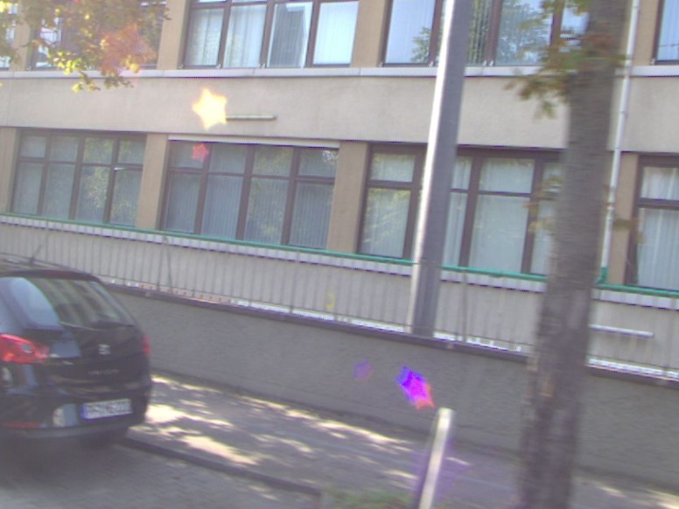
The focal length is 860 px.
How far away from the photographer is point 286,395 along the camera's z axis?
978 cm

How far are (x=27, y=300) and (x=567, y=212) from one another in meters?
3.53

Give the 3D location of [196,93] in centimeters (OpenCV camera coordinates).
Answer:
(-373, -400, 2209)

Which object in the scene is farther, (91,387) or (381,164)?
(381,164)

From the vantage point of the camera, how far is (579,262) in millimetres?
4538

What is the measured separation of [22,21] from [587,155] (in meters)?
7.06

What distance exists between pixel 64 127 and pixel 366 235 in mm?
9876

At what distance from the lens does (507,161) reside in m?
18.8

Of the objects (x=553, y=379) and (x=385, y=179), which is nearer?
(x=553, y=379)

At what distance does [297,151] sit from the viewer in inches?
821

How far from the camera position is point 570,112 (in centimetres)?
459

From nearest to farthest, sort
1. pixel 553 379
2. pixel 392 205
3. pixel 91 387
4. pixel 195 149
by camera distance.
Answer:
pixel 553 379 → pixel 91 387 → pixel 392 205 → pixel 195 149

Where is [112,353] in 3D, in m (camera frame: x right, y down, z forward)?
(-1.62, 0.68, 5.99)

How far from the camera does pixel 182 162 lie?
22803 mm

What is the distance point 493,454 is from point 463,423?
488mm

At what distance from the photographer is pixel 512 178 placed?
18705 millimetres

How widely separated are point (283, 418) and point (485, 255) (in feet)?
35.1

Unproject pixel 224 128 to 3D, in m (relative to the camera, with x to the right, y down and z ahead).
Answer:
(-2.93, -3.05, 21.56)

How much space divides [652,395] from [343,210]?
12424 mm

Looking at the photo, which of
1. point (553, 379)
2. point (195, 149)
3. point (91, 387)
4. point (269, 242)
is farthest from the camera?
point (195, 149)

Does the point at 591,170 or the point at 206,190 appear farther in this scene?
the point at 206,190

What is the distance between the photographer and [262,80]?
2116 centimetres

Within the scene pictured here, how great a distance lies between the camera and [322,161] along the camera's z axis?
20.8 metres
